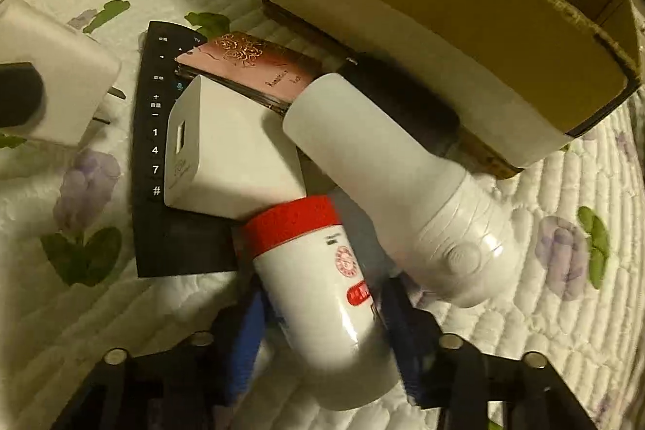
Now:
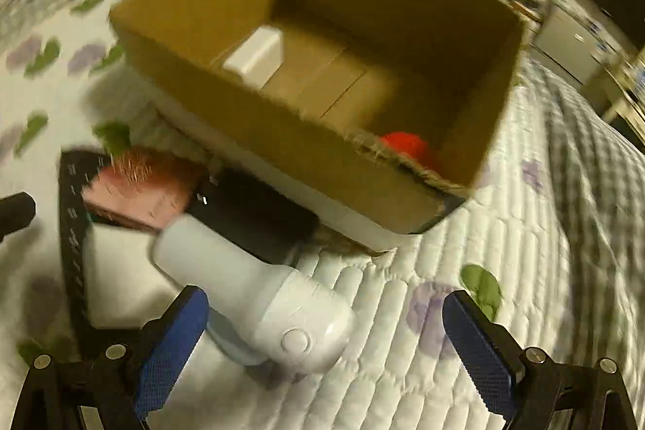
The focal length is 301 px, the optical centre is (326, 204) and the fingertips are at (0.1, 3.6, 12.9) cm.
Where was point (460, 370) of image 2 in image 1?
[578, 314]
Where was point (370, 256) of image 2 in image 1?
[495, 179]
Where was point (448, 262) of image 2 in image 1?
[566, 201]
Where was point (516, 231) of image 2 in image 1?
[617, 188]
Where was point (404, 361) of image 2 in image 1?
[532, 297]
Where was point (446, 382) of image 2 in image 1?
[567, 326]
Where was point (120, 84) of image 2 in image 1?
out of view
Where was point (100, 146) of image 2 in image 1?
[194, 29]
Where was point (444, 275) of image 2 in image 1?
[564, 212]
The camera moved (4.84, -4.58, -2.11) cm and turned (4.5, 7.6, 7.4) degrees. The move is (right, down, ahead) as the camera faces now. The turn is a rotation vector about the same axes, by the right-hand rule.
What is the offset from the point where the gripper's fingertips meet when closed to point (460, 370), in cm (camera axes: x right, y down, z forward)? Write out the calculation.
In image 1: (578, 314)
Lens distortion: too large to triangulate
Depth by eye ≈ 14.4 cm
Right of the camera ≈ 7.9 cm
Down from the camera ≈ 9.7 cm
From the fingertips = (right, down, depth) - fingertips = (7.9, 9.7, 14.4) - (0.1, 3.6, 12.9) = (7.8, 6.1, 1.5) cm
If I closed now, would that point be between the fingertips? no
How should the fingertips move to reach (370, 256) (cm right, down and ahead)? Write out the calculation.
In image 1: (495, 179)
Lens distortion: too large to triangulate
Depth by eye ≈ 18.8 cm
Right of the camera = (x - centre x) · depth / focal length = (370 - 326) · 18.8 / 301 = 2.7 cm
Down from the camera = (y - centre y) · depth / focal length = (256 - 204) · 18.8 / 301 = 3.2 cm
From the fingertips = (right, down, depth) - fingertips = (2.7, 3.2, 18.8) - (0.1, 3.6, 12.9) = (2.6, -0.4, 5.9) cm
If I closed now, would that point be between the fingertips? no
